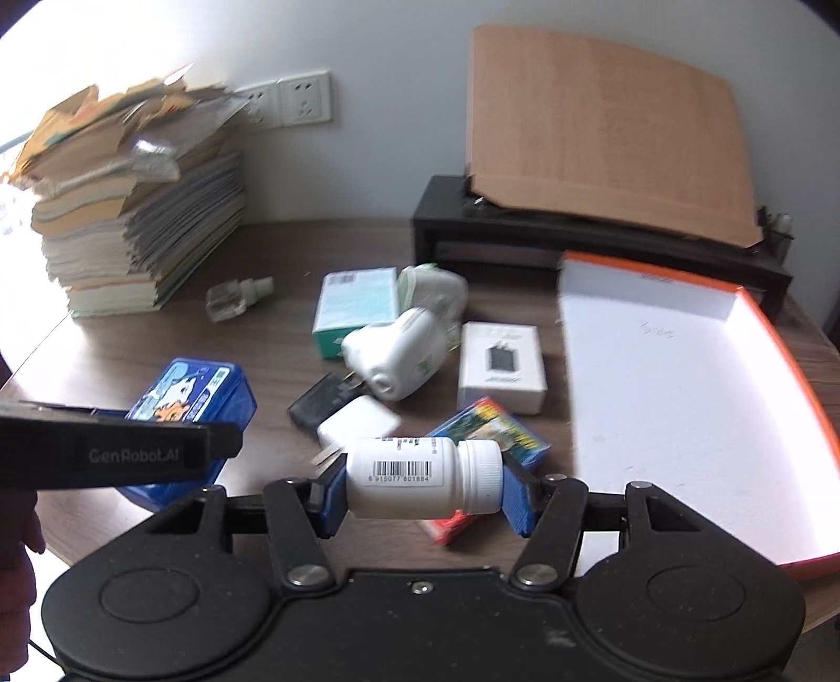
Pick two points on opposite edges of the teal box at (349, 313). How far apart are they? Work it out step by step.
True size ≈ 7.3 cm
Opposite edges: (314, 317), (399, 309)
Apparent size = √((399 − 314)² + (317 − 309)²) = 85 px
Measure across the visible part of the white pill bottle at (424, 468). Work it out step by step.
True size ≈ 2.7 cm
Opposite edges: (424, 437), (424, 519)
Apparent size = 519 − 437 = 82 px
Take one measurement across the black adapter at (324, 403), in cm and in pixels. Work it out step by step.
True size ≈ 5.4 cm
Opposite edges: (297, 427), (354, 378)
Apparent size = √((354 − 297)² + (427 − 378)²) = 75 px
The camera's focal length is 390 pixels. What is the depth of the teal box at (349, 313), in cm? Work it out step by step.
Distance from the camera = focal length × true size / apparent size = 390 × 7.3 / 85 = 33.5 cm
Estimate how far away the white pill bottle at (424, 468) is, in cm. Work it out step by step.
Distance from the camera = focal length × true size / apparent size = 390 × 2.7 / 82 = 12.8 cm
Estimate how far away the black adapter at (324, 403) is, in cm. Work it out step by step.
Distance from the camera = focal length × true size / apparent size = 390 × 5.4 / 75 = 28.1 cm
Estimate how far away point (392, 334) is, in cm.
27.3
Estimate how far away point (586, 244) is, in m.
0.374
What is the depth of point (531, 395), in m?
0.266
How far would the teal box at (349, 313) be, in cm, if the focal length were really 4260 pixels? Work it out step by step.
Distance from the camera = focal length × true size / apparent size = 4260 × 7.3 / 85 = 365.9 cm
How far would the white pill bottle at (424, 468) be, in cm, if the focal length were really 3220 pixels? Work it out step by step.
Distance from the camera = focal length × true size / apparent size = 3220 × 2.7 / 82 = 106.0 cm
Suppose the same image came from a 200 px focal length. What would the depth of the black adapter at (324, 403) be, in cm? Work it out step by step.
Distance from the camera = focal length × true size / apparent size = 200 × 5.4 / 75 = 14.4 cm
